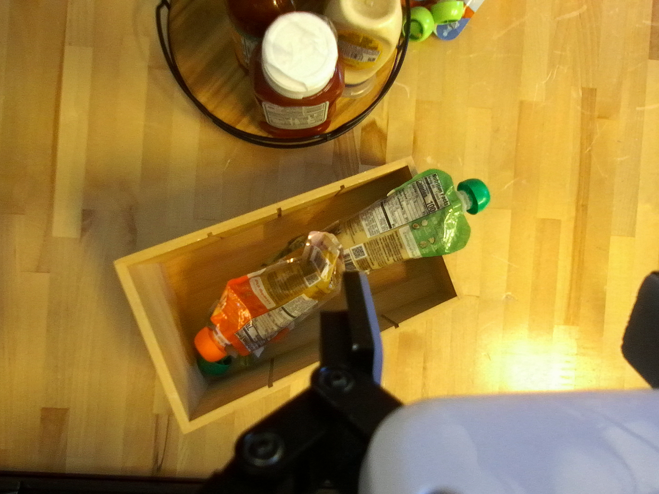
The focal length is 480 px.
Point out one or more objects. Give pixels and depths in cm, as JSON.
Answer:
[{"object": "orange cap", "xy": [210, 344], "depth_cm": 42.3}, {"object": "green pouch", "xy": [434, 215], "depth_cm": 44.3}]

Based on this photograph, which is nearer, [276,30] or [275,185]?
[276,30]

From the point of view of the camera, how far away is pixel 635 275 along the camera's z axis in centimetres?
54.2

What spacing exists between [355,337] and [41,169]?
482mm

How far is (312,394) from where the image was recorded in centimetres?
10.3

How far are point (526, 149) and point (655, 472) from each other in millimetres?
508

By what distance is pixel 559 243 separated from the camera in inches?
20.99

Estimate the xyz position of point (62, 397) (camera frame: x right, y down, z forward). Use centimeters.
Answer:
(-27.4, 15.5, 47.8)

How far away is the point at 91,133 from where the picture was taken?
0.48 metres

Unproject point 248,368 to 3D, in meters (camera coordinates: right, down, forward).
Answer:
(-0.081, 0.121, 0.471)

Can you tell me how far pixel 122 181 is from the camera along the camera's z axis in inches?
19.13

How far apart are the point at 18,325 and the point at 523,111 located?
57.5 centimetres

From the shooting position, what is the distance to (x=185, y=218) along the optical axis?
0.49 metres

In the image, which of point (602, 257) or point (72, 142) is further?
point (602, 257)

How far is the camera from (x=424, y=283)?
0.50 m

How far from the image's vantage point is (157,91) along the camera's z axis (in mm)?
490

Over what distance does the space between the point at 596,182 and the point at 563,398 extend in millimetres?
529

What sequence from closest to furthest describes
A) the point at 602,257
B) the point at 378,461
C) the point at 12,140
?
1. the point at 378,461
2. the point at 12,140
3. the point at 602,257
